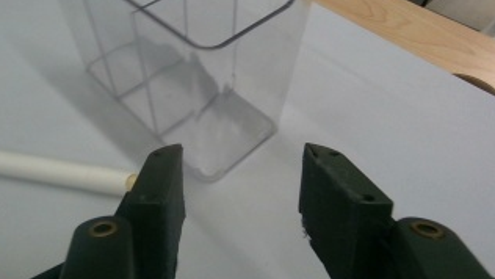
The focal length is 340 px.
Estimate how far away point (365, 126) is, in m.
0.203
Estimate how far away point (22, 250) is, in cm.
15.9
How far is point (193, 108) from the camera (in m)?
0.140
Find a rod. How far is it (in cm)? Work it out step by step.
Pixel: (7, 166)
Opposite edges: (5, 176), (10, 152)
Span in pixels = √((10 − 5)² + (176 − 152)²) = 25 px
Actual span ≈ 1.3 cm
Distance from the camera = focal length × actual span / span in pixels = 340 × 1.3 / 25 = 17.7 cm
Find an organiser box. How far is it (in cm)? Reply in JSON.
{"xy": [195, 60], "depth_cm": 11.6}
